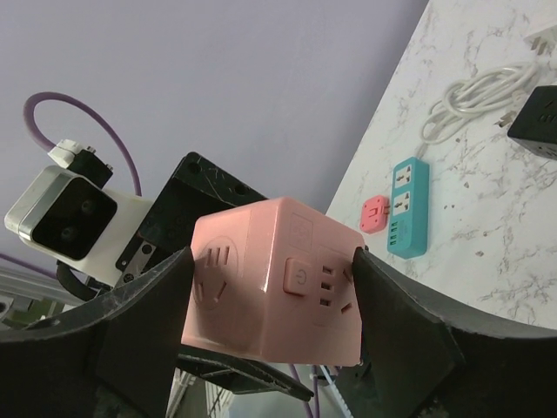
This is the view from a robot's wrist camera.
Rotate this image 180 degrees: would the black cube adapter near [533, 130] then appear lower than the teal power strip?
=> yes
If a point cloud filter discards everything beyond a cutoff distance, which of the teal power strip or the small pink adapter near [273, 298] could survive while the other is cut?
=> the small pink adapter
After rotating this photo by 180 degrees, is the small pink adapter near [273, 298] to the left or right of the black cube adapter near [533, 130]?
=> right
Would a gripper nudging the teal power strip straight to the image's vertical midline push it right or left?
=> left
With pixel rows counted downward from the top edge, which has the smaller row number, the black cube adapter near [533, 130] or the teal power strip?
=> the black cube adapter
Which way, left or right in the camera's view, would the teal power strip move if kicked on the side turned away from the black cube adapter near [533, 130]?
=> right
